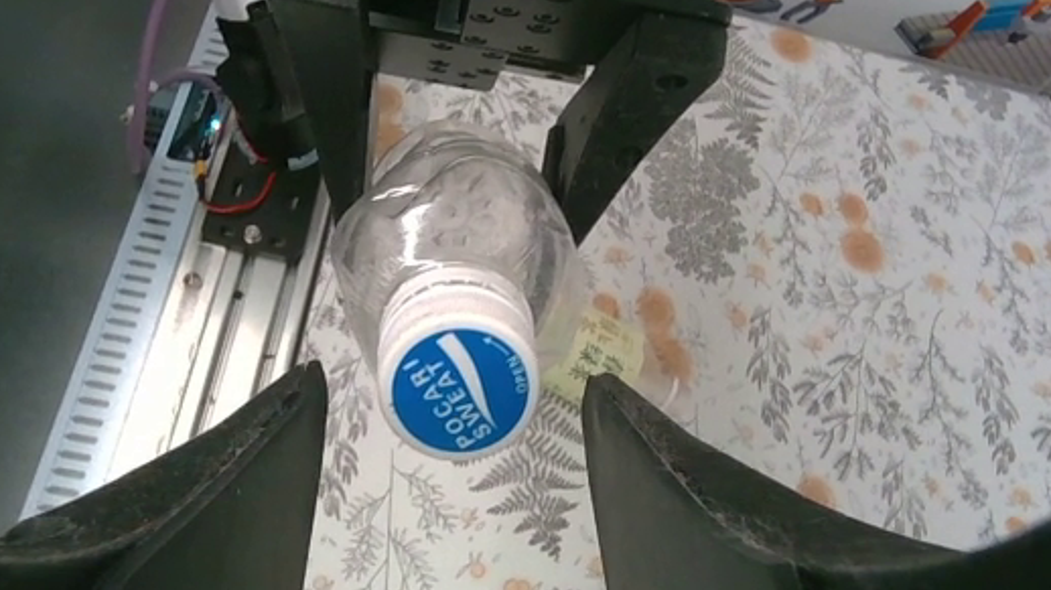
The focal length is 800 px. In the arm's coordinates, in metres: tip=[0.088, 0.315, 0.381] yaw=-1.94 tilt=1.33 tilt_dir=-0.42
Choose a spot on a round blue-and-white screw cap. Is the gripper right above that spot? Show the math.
Round blue-and-white screw cap: pixel (459, 378)
Where the gripper would land: (453, 389)
Gap right in the picture: about -0.001 m
Gap up in the picture: about -0.001 m
Picture right, in the arm's axes = (cos(yaw), sin(yaw)) = (cos(-1.94), sin(-1.94)) = (-0.361, -0.933)
Picture up, in the arm's axes = (-sin(yaw), cos(yaw)) = (0.933, -0.361)
Move = gap right * picture right + gap up * picture up = -0.001 * (-0.361, -0.933) + (-0.001) * (0.933, -0.361) = (-0.001, 0.001) m
Target = tip + move = (0.088, 0.315) + (-0.001, 0.001) = (0.087, 0.316) m
Length of the move = sqrt((-0.001)^2 + 0.001^2) = 0.001 m
Lined up (within 0.02 m)? 0.001 < 0.02, so yes
